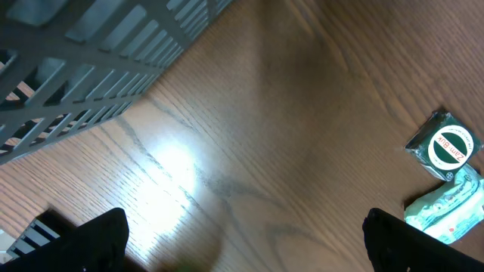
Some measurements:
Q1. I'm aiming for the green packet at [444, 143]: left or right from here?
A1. Should be right.

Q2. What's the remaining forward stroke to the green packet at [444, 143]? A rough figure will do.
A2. Estimated 19 cm.

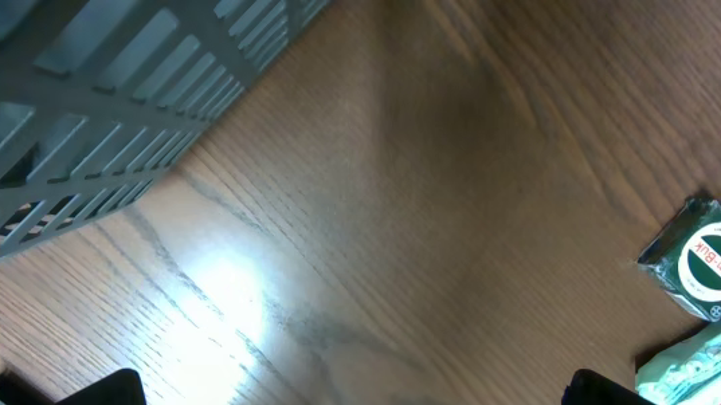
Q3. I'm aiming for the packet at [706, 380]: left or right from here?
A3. Should be right.

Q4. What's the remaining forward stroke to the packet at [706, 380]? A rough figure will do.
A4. Estimated 16 cm.

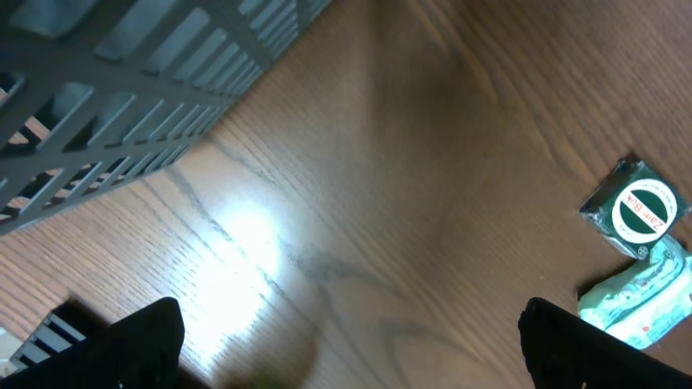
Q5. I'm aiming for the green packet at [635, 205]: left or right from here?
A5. Should be right.

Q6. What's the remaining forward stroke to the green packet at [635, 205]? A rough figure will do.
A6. Estimated 19 cm.

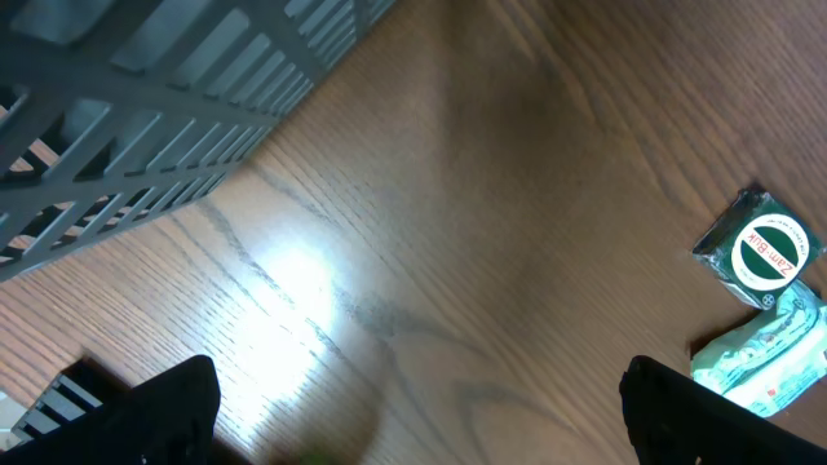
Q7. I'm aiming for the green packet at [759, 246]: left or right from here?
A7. Should be right.

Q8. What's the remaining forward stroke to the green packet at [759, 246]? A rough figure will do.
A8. Estimated 19 cm.

